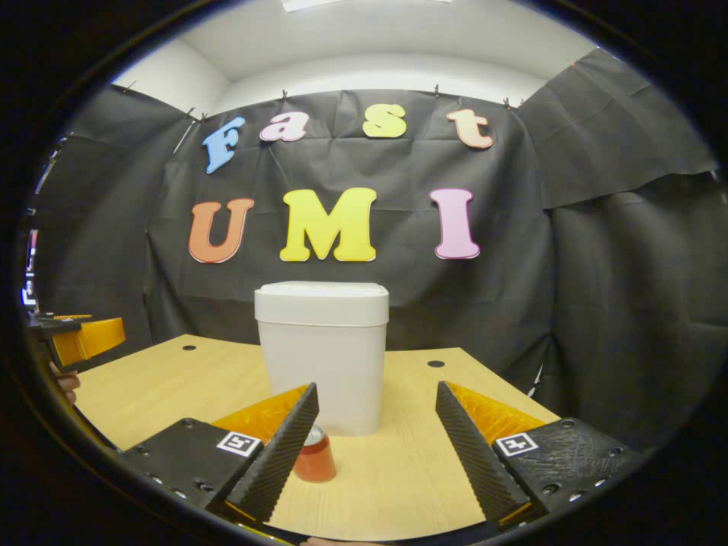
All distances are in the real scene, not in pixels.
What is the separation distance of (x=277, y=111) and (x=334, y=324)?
4.036 ft

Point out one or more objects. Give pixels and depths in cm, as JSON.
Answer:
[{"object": "bin", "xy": [323, 353], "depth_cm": 32.4}, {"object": "orange-red pop can", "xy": [316, 457], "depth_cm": 20.3}]

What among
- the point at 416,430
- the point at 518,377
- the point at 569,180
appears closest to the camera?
the point at 416,430

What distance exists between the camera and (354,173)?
0.876 m

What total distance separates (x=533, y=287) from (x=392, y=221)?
0.630 metres

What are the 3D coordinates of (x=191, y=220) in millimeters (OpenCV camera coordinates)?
(-781, -274, 862)

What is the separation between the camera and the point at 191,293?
0.843 meters

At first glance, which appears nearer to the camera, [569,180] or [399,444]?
[399,444]

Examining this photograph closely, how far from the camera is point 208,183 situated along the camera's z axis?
87.5 centimetres

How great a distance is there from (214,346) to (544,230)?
4.591 feet

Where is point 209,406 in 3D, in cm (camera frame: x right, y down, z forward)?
(-34.4, 32.0, 36.7)

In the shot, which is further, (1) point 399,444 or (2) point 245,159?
(2) point 245,159

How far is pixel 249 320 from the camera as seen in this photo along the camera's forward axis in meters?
0.849

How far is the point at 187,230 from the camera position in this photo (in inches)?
33.70

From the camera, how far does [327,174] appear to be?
0.876 metres

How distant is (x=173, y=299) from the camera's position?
2.752ft

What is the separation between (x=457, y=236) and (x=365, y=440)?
0.759m

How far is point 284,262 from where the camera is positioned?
864 mm
